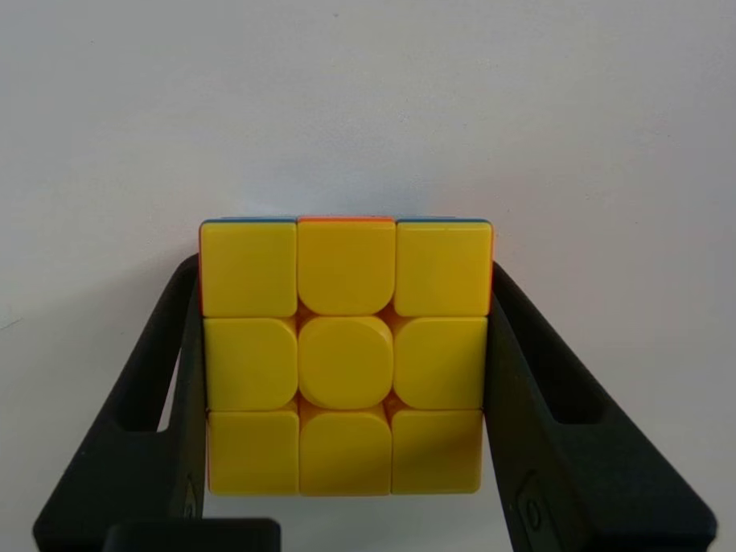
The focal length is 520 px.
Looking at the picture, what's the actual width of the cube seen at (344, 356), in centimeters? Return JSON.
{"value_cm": 2.0}
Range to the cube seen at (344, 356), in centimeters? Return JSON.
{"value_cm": 11.1}
